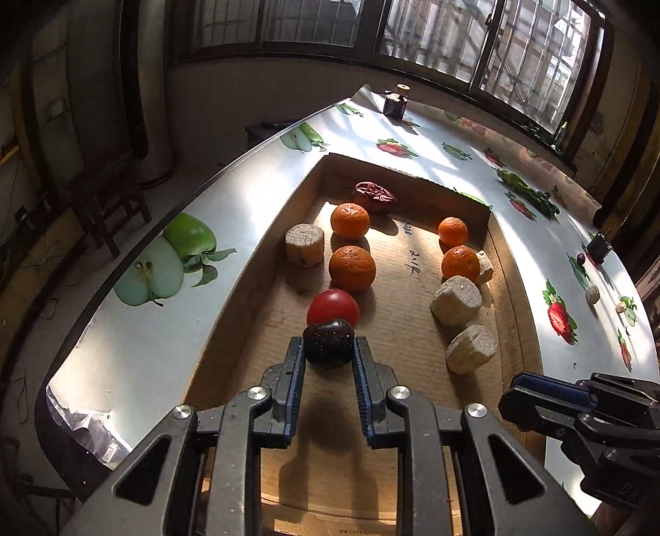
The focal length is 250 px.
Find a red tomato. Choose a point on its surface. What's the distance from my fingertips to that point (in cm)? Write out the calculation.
Where the fingertips would meet: at (328, 343), depth ~ 13.1 cm
Red tomato: at (332, 307), depth ~ 14.4 cm
Forward = object depth - fingertip depth = 14.4 - 13.1 = 1.3 cm
Right of the fingertips ~ 0.2 cm
Down from the fingertips ~ -1.8 cm
Distance = sqrt(forward**2 + right**2 + down**2) = sqrt(1.3**2 + 0.2**2 + (-1.8)**2) = 2.2 cm
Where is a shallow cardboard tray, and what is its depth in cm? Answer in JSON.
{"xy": [264, 252], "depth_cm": 16.2}
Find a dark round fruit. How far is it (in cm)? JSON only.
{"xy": [329, 343], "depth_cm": 11.5}
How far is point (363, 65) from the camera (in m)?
0.944
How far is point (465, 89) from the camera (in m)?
0.930
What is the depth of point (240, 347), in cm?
14.2
